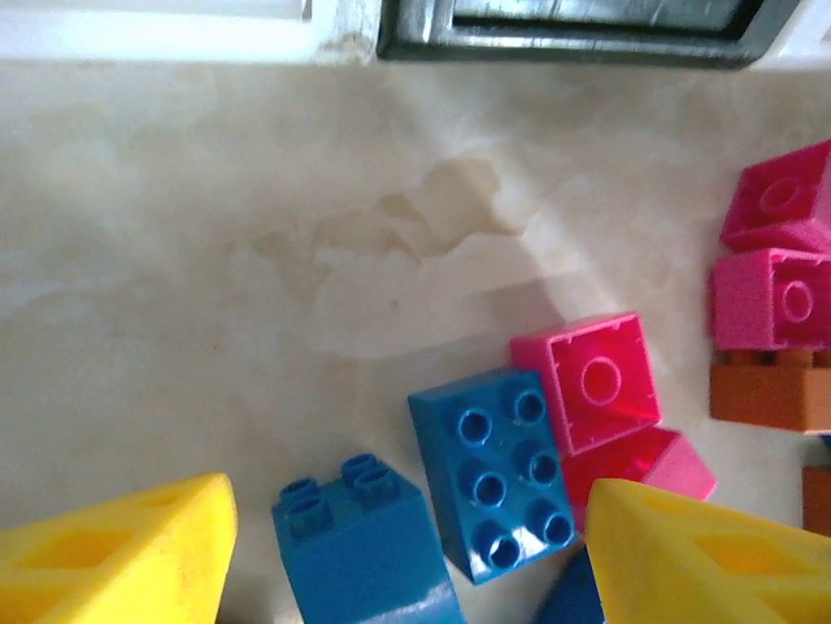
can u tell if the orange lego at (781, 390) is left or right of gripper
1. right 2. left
1
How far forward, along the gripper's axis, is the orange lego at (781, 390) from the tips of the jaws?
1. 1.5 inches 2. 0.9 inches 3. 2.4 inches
3
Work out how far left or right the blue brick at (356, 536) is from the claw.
0.4 inches left
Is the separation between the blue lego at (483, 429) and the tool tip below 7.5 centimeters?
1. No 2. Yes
2
